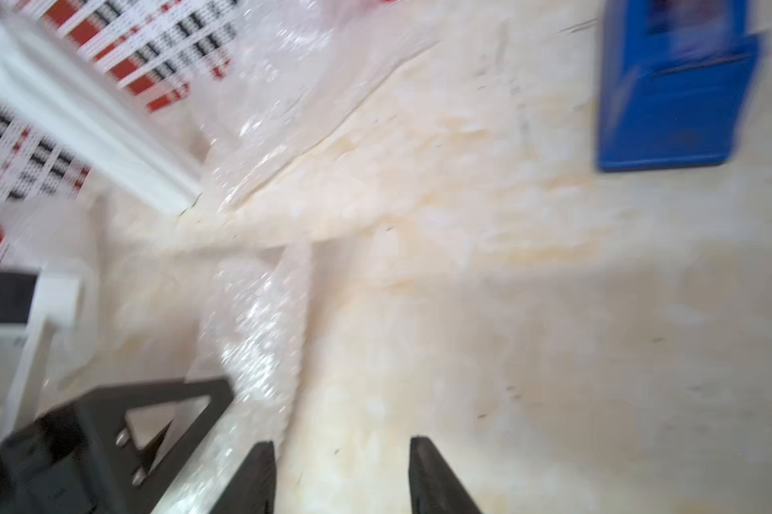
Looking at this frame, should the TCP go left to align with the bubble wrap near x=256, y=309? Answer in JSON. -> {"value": true}
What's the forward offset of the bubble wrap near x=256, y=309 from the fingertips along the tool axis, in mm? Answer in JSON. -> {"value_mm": 137}
